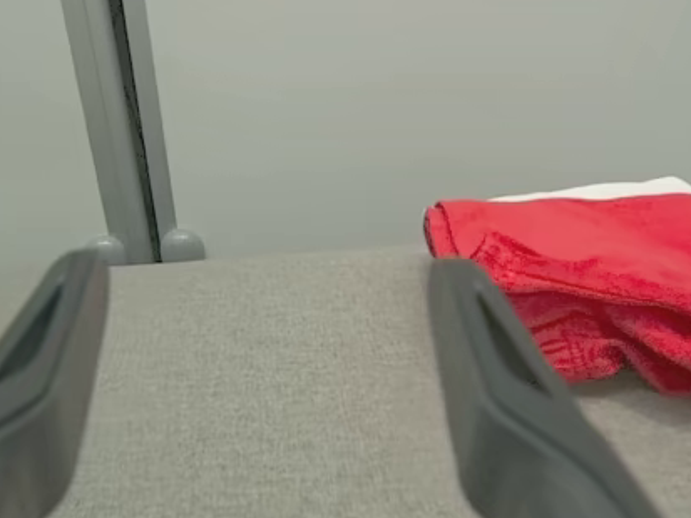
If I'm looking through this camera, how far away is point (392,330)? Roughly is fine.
36 cm.

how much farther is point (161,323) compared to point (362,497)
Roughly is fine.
10 cm.

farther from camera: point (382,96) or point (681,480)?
Point (382,96).

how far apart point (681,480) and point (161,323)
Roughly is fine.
22 cm.

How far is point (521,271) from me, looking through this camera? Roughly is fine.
30 cm.

